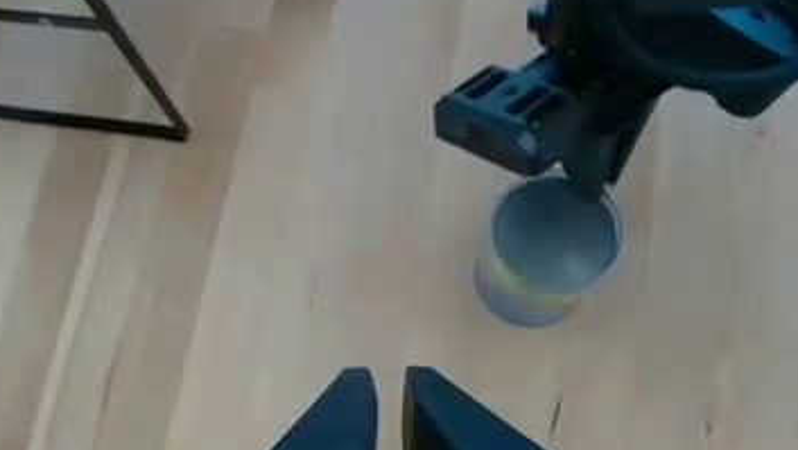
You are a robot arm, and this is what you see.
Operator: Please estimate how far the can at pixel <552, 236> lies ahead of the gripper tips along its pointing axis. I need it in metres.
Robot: Counting only the direction the gripper points, the can at pixel <552, 236> is ahead of the jaw tips by 0.271 m.
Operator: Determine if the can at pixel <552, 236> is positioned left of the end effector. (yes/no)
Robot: no
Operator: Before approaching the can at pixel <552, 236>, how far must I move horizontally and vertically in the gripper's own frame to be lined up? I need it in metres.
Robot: The alignment correction needed for the can at pixel <552, 236> in the end effector's frame is 0.113 m to the right and 0.056 m down.
